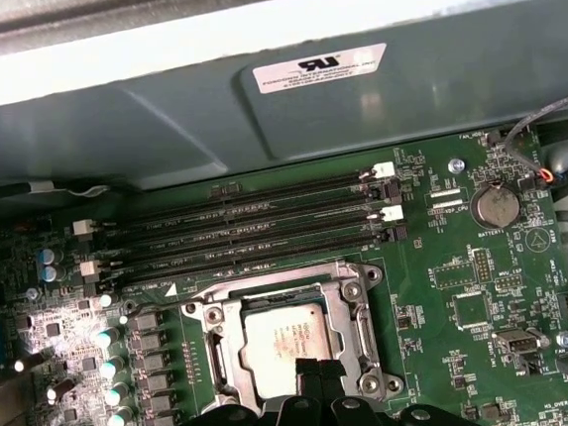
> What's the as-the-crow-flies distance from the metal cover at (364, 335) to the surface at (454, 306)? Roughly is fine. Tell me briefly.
~48 mm
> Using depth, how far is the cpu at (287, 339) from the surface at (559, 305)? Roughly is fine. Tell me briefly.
They're about 135 mm apart.
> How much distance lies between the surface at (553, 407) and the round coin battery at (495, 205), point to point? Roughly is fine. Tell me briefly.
Around 104 mm.
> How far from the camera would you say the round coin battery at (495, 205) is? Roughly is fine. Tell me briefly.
About 189 mm from the camera.
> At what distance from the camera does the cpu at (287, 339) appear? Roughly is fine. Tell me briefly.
191 mm from the camera.
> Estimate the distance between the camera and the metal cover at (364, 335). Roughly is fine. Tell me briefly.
The camera is 190 mm from the metal cover at (364, 335).
